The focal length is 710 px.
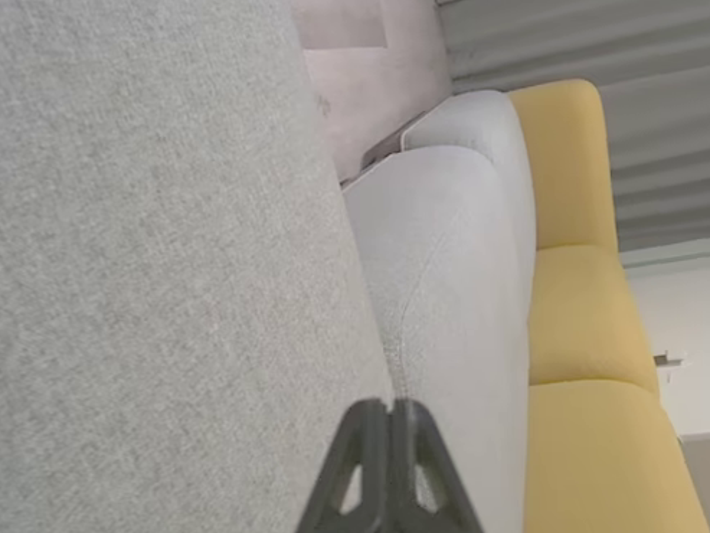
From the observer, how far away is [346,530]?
0.076 m

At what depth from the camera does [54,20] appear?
179mm

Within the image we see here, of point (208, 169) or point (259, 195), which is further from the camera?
point (259, 195)

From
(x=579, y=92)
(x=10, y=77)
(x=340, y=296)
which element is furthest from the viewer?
(x=579, y=92)

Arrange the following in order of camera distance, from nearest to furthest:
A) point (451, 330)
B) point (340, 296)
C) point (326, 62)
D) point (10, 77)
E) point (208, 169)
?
point (10, 77) < point (208, 169) < point (340, 296) < point (451, 330) < point (326, 62)

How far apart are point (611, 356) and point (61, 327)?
178.4 centimetres

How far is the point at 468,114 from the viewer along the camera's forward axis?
197.9cm

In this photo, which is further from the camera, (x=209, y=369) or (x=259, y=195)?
(x=259, y=195)

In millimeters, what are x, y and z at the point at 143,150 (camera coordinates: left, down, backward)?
(58, -31, -202)

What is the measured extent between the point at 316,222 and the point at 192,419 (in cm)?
15.2

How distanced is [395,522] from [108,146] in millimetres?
142

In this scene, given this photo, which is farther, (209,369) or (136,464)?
(209,369)

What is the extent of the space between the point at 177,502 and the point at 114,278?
60 millimetres

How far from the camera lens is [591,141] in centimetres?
274.0

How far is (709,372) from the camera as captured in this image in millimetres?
2198

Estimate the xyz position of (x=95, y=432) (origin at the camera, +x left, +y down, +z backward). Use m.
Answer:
(0.059, 0.038, -0.160)

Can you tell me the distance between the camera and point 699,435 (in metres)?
1.873

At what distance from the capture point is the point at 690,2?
10.801ft

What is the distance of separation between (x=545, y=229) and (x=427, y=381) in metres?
2.289

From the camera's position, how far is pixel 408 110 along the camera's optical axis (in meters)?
2.455

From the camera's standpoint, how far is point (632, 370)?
173.4cm

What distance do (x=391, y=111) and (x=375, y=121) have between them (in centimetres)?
21.0

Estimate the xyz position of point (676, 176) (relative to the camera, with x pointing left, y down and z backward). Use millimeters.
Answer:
(-1585, -441, -3509)
